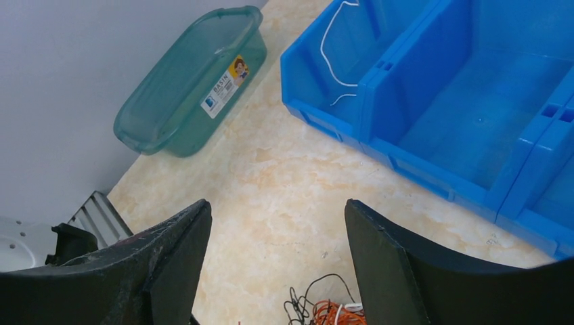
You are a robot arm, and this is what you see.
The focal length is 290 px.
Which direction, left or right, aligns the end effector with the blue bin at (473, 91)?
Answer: right
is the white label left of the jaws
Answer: yes
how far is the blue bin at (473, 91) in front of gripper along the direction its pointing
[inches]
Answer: 8.9 inches
